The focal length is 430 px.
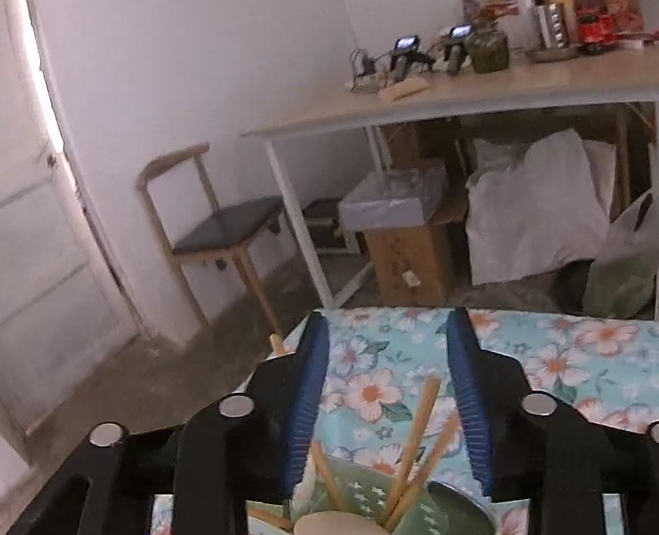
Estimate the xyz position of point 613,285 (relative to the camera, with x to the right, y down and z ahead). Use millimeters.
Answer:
(759, 69, 988)

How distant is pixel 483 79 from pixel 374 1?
1480 millimetres

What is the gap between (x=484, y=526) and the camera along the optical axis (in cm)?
17.9

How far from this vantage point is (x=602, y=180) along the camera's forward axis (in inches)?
47.09

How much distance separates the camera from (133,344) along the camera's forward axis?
1824 mm

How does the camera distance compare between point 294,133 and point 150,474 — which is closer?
point 150,474

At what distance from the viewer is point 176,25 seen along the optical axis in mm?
1540

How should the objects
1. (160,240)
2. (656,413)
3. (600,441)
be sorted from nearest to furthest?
(600,441) < (656,413) < (160,240)

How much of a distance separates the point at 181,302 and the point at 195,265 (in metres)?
0.162

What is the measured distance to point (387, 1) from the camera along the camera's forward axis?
1.998 meters

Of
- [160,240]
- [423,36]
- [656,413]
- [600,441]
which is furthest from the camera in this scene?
[423,36]

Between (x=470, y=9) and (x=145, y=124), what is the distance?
4.565 feet

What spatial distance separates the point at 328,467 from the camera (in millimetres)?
253

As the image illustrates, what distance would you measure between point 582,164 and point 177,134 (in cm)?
152.0

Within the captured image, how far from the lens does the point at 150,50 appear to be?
148.2 centimetres

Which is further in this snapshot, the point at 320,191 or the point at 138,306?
the point at 320,191

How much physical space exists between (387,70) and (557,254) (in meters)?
0.892

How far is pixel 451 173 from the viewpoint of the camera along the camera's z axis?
1558mm

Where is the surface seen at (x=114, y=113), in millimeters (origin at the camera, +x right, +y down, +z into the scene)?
(-835, -549, 1426)

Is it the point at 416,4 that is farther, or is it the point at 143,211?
the point at 416,4

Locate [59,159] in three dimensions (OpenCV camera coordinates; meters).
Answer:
(-1.145, -0.405, 1.512)

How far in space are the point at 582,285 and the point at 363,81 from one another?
108.3cm

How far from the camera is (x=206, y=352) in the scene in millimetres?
1603
